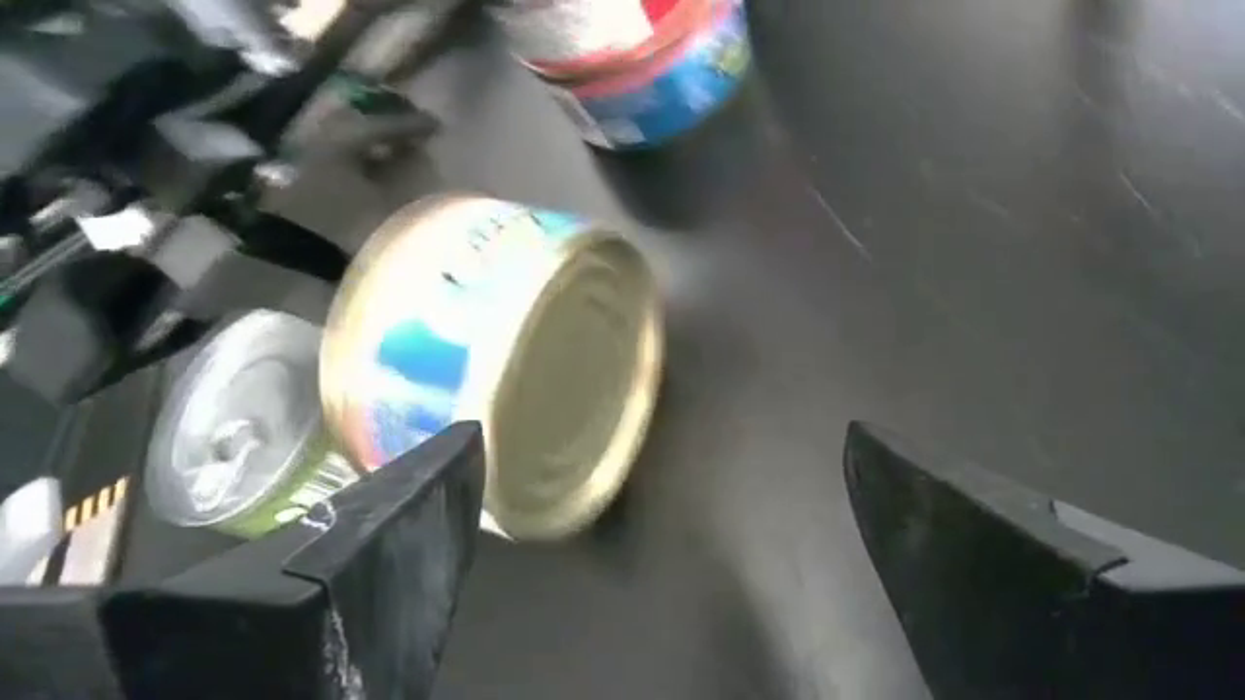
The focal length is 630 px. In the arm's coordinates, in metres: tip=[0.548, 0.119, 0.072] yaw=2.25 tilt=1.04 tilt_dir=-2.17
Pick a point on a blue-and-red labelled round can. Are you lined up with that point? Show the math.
Blue-and-red labelled round can: at (495, 323)
Going straight down, the gripper lands at: (779, 556)
Error right in the picture ≈ -0.037 m
Error up in the picture ≈ 0.034 m
Picture right, in the arm's axes = (cos(yaw), sin(yaw)) = (cos(2.25), sin(2.25)) = (-0.628, 0.778)
Picture up, in the arm's axes = (-sin(yaw), cos(yaw)) = (-0.778, -0.628)
Move = error right × picture right + error up × picture up = -0.037 × (-0.628, 0.778) + 0.034 × (-0.778, -0.628) = (-0.003, -0.050) m
Target = tip + move = (0.548, 0.119) + (-0.003, -0.050) = (0.545, 0.069) m
Length of the move = √((-0.003)² + (-0.050)²) = 0.050 m
Lined up (within 0.02 m)? 0.050 ≥ 0.02, so no
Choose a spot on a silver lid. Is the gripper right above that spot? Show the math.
Silver lid: at (240, 415)
Going straight down, the gripper lands at: (779, 556)
Error right in the picture ≈ -0.177 m
Error up in the picture ≈ 0.062 m
Picture right, in the arm's axes = (cos(yaw), sin(yaw)) = (cos(2.25), sin(2.25)) = (-0.628, 0.778)
Picture up, in the arm's axes = (-sin(yaw), cos(yaw)) = (-0.778, -0.628)
Move = error right × picture right + error up × picture up = -0.177 × (-0.628, 0.778) + 0.062 × (-0.778, -0.628) = (0.063, -0.177) m
Target = tip + move = (0.548, 0.119) + (0.063, -0.177) = (0.611, -0.058) m
Length of the move = √(0.063² + (-0.177)²) = 0.188 m
Lined up (within 0.02 m)? 0.188 ≥ 0.02, so no
